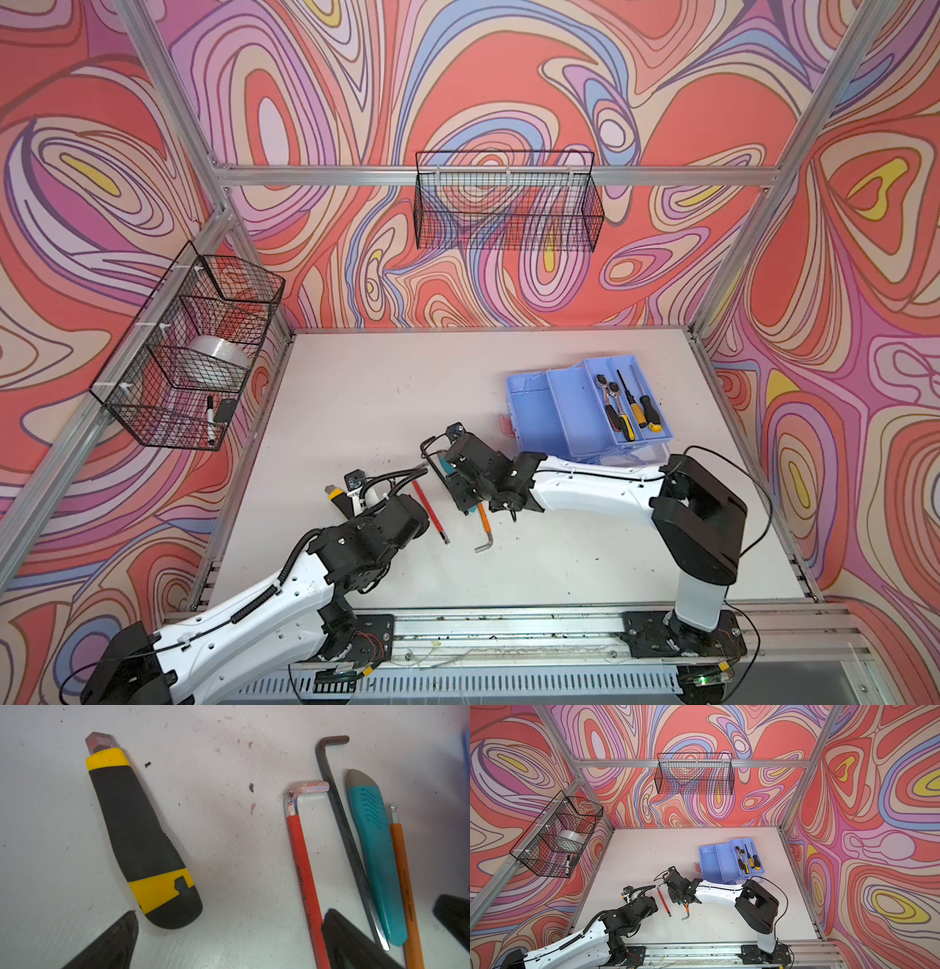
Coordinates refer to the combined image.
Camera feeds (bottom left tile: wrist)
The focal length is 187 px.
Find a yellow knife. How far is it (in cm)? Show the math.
Location: (138, 837)
Edge pixels: (86, 738), (183, 927)
Span in the image = √((183 − 86)² + (927 − 738)²) = 212 px
Actual span ≈ 16.1 cm
Distance from the camera = focal length × actual span / span in the image = 187 × 16.1 / 212 = 14.2 cm
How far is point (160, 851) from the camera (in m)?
0.136
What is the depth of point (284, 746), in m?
0.201
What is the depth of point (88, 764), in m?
0.147
